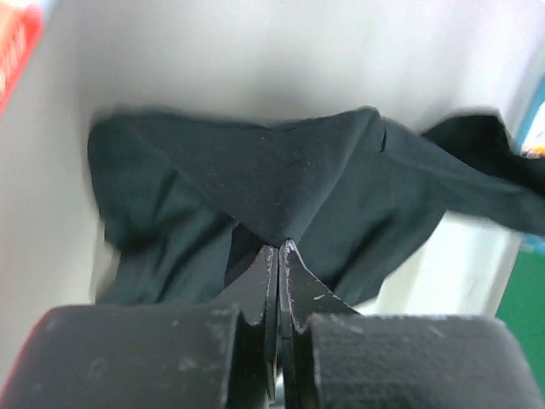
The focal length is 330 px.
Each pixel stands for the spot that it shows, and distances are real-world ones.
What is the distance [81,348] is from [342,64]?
16.99 inches

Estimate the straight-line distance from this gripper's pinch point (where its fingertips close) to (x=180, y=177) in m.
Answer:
0.205

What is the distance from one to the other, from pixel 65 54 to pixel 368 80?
13.22 inches

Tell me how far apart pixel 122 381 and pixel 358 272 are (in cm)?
45.5

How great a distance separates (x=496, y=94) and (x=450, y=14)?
17.6 cm

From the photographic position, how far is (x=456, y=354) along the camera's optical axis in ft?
0.101

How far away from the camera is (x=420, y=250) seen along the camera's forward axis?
0.553m

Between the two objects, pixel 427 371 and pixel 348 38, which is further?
pixel 348 38

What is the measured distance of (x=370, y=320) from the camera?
3.3cm

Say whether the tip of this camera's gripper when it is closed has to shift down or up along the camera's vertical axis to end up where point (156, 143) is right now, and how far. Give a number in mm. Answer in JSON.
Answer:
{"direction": "up", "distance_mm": 76}

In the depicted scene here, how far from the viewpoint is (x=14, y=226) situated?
0.288 m

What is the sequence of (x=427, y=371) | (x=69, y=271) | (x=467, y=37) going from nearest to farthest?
(x=427, y=371), (x=69, y=271), (x=467, y=37)

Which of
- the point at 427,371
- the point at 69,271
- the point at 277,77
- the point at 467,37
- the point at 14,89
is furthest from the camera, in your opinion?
the point at 467,37

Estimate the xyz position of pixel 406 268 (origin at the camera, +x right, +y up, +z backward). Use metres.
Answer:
(0.214, -0.105, -0.547)

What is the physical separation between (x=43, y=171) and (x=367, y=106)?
371mm

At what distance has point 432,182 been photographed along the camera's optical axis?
0.470m

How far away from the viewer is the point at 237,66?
13.72 inches

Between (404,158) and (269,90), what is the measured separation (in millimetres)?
201

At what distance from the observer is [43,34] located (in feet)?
0.884

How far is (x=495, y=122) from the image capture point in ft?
1.421

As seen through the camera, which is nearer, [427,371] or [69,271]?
[427,371]

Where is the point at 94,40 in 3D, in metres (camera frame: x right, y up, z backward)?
(-0.158, 0.143, -0.286)

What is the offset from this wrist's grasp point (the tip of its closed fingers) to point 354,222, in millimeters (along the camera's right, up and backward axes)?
(106, -5, -311)

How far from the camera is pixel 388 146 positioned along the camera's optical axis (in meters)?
0.428

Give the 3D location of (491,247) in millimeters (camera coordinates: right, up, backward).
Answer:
(429, -85, -658)

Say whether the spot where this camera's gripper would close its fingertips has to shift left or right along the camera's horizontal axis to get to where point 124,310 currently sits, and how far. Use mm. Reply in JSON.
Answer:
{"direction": "left", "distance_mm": 17}

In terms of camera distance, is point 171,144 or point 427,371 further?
point 171,144
